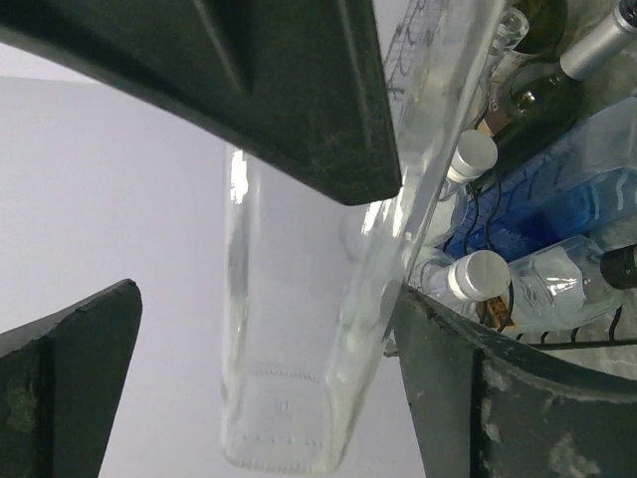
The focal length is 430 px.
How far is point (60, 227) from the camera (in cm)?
65.7
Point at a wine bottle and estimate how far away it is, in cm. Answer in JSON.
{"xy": [573, 278], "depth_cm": 34.1}
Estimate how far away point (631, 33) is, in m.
0.31
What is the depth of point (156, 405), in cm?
57.6
